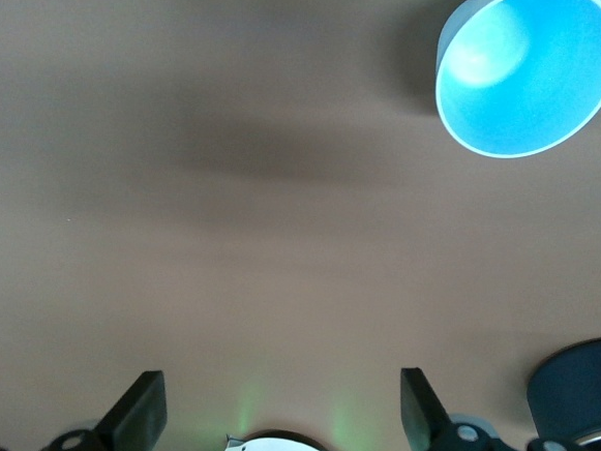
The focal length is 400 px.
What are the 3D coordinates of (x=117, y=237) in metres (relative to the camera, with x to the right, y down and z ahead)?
(-0.181, 0.012, 0.399)

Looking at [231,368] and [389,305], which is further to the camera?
[231,368]

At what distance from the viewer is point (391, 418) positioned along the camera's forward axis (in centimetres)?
51.3

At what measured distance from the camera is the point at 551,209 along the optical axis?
30.0cm

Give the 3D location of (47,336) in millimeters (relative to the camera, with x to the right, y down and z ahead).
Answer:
(-336, 148, 534)

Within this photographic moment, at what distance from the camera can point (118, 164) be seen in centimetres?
34.6

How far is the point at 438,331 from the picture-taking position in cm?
40.1

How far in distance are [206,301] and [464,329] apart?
270 millimetres

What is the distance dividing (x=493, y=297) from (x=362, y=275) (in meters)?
0.122

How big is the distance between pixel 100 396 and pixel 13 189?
37.4cm

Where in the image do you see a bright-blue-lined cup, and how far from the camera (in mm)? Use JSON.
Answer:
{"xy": [526, 65], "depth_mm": 232}

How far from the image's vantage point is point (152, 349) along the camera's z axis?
509mm

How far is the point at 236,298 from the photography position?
1.389 feet

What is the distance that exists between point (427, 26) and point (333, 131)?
92mm

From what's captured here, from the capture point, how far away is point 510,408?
0.458m

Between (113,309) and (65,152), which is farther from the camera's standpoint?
(113,309)

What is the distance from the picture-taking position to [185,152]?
327 mm
